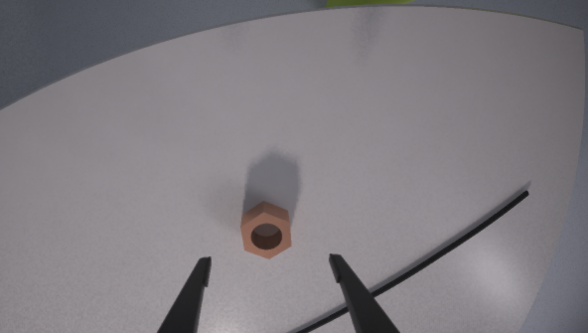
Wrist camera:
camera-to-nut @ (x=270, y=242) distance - 0.204 m
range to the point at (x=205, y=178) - 0.192 m
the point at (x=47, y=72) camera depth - 0.682 m
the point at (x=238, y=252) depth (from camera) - 0.214 m
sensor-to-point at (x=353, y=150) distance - 0.197 m
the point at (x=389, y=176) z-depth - 0.206 m
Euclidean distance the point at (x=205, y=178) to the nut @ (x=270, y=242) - 0.063 m
